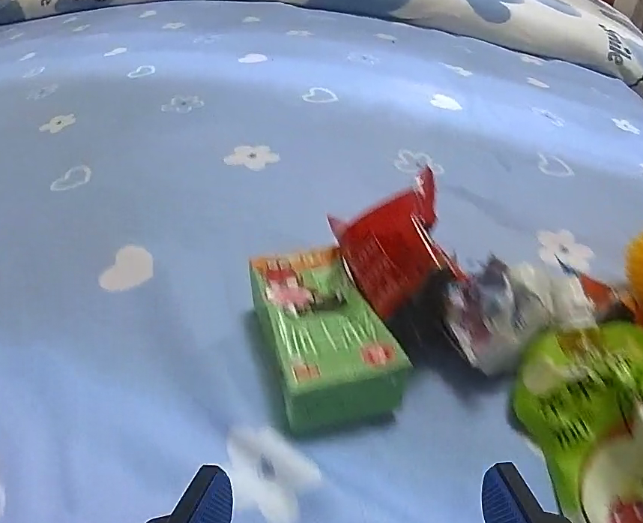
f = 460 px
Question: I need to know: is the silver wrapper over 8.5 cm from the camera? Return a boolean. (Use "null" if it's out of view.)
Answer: true

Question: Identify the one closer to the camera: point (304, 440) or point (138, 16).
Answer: point (304, 440)

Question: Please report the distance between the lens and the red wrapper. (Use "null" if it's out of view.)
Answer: roughly 20.0 cm

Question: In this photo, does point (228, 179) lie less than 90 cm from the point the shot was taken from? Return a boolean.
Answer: true

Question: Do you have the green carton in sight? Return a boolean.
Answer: true

